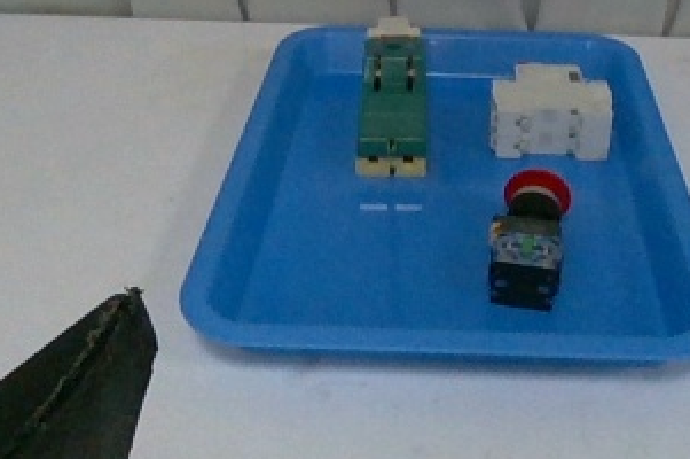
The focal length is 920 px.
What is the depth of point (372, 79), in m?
0.610
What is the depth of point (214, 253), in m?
0.454
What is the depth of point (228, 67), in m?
0.692
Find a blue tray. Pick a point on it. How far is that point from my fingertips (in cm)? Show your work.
Where the fingertips would meet: at (506, 303), depth ≈ 10.2 cm
Blue tray: at (322, 258), depth ≈ 50.5 cm
Forward = object depth - fingertip depth = 50.5 - 10.2 = 40.3 cm
Right of the fingertips ≈ -6.6 cm
Down from the fingertips ≈ 6.0 cm
Distance = √(forward² + right² + down²) = √(40.3² + (-6.6)² + 6.0²) = 41.3 cm
